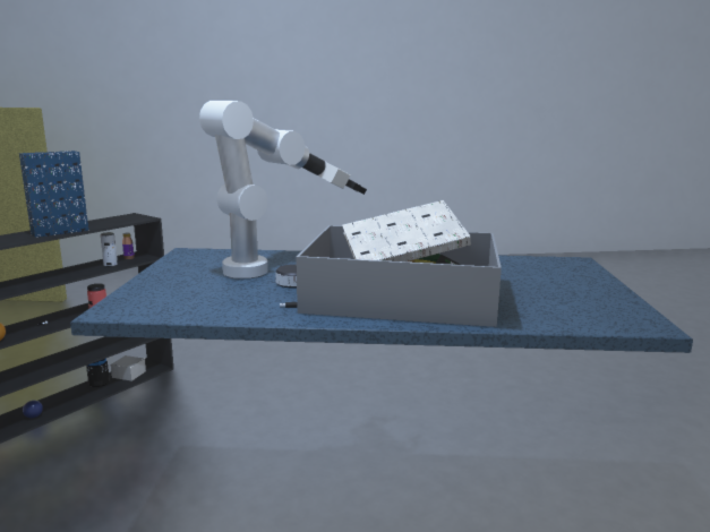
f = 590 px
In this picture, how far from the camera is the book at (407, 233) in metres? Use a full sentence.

The book at (407, 233) sits 1.26 meters from the camera.

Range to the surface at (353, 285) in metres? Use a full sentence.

In this image, the depth of the surface at (353, 285) is roughly 1.17 meters.

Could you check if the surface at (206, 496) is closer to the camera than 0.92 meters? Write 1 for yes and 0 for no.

0

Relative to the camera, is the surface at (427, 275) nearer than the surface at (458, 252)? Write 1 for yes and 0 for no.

1

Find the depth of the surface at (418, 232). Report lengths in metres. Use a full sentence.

The camera sees the surface at (418, 232) at a depth of 1.25 meters.

